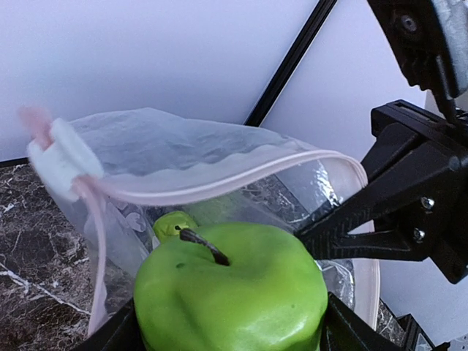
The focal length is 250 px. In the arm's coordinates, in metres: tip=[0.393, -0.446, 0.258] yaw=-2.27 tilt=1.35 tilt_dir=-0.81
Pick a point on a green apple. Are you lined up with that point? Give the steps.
Green apple: at (243, 288)
Going straight down, the gripper lands at: (233, 309)
Gap right in the picture ≈ -0.013 m (measured in the arm's xy plane; from this camera angle, the point appears right of the landing spot)
Gap up in the picture ≈ -0.007 m (measured in the arm's xy plane; from this camera angle, the point appears above the landing spot)
Picture right, in the arm's axes = (cos(yaw), sin(yaw)) = (cos(-2.27), sin(-2.27)) = (-0.644, -0.765)
Picture up, in the arm's axes = (-sin(yaw), cos(yaw)) = (0.765, -0.644)
Move = gap right · picture right + gap up · picture up = -0.013 · (-0.644, -0.765) + (-0.007) · (0.765, -0.644) = (0.003, 0.014) m
New position = tip + move = (0.393, -0.446) + (0.003, 0.014) = (0.396, -0.432) m
Length of the move = √(0.003² + 0.014²) = 0.014 m
Lined up (within 0.02 m)? 0.014 < 0.02, so yes
